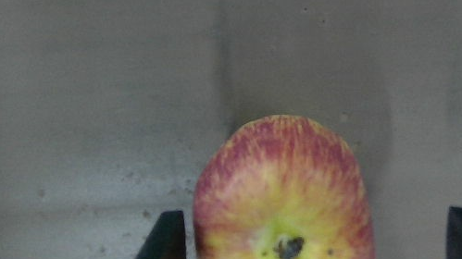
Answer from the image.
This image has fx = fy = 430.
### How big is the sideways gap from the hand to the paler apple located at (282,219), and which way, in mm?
11 mm left.

